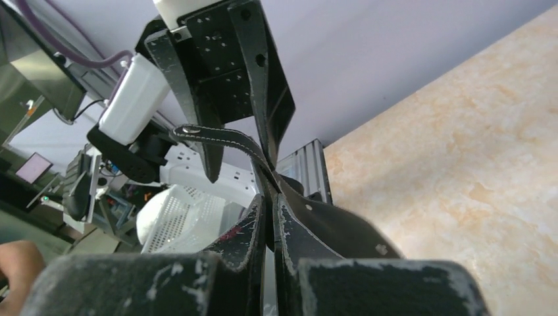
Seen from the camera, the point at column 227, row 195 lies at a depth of 52 centimeters.
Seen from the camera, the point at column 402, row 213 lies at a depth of 49 centimeters.
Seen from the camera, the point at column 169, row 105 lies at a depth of 77 centimeters.
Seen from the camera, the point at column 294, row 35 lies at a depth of 65 centimeters.
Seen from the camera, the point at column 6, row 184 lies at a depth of 394 centimeters.
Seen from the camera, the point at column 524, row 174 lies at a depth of 40 centimeters.
